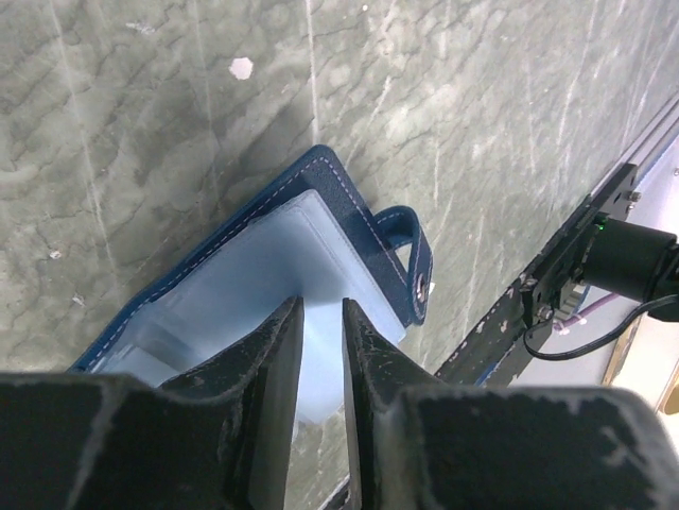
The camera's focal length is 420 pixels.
the surface at (502,271) further from lens than the surface at (49,319)
Yes or no?
Answer: Yes.
How far apart are the surface at (49,319) and the surface at (86,358) in real space, point to point in mm?
Answer: ~16 mm.
How far would I have to move to get from the surface at (416,347) to the surface at (326,114) in a straight line in mm?
Answer: ~157 mm.
From the camera's point of view, how much farther is the surface at (416,347) than the surface at (86,358) in mm?
Answer: ~133 mm.
From where the camera is, is the surface at (436,154) the more distant one compared to the surface at (326,114)? Yes or no?
Answer: Yes.
Compute the depth of the surface at (294,304) in camera coordinates. (in mm)
Answer: ~136 mm.
How far apart, point to point, are the surface at (294,304) and the surface at (502,271) in mm?
Answer: ~212 mm.
